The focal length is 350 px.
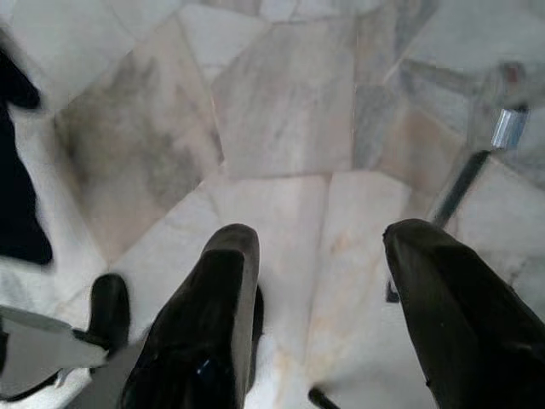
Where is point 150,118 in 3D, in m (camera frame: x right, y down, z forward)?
(-0.232, -0.152, 0.629)

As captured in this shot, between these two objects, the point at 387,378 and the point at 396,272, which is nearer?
the point at 396,272

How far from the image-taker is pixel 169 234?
0.615m

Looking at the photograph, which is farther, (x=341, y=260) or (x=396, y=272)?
(x=341, y=260)

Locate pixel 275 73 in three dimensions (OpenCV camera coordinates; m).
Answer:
(0.001, -0.231, 0.622)

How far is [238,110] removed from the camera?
62.1 cm

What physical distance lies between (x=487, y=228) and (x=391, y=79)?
0.310m

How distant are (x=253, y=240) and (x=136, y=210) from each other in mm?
585

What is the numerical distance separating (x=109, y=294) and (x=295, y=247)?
13.41 inches

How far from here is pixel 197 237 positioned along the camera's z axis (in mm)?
612

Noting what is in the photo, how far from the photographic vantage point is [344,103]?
0.612 m

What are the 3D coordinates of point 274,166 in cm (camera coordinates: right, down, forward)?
(-0.1, -6.0, 61.2)

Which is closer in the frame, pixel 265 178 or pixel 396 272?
pixel 396 272

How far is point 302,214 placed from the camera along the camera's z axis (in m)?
0.605

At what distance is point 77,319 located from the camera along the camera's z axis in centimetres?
61.5

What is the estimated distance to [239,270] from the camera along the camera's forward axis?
0.070 meters

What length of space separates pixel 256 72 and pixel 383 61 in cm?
23.1

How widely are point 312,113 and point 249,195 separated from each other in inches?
7.28

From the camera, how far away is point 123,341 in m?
0.591

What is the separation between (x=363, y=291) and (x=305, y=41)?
465 millimetres

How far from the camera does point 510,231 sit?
22.97 inches
